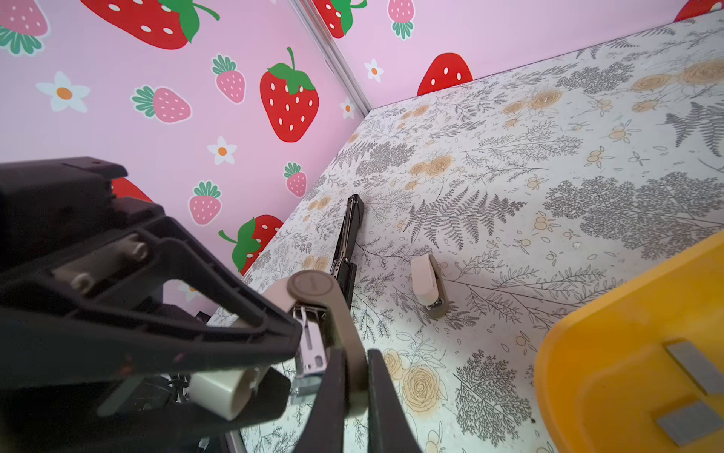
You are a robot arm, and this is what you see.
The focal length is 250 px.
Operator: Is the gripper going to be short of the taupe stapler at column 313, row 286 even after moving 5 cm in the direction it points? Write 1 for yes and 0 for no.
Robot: 0
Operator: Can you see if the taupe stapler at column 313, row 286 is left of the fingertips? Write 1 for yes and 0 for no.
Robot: 1
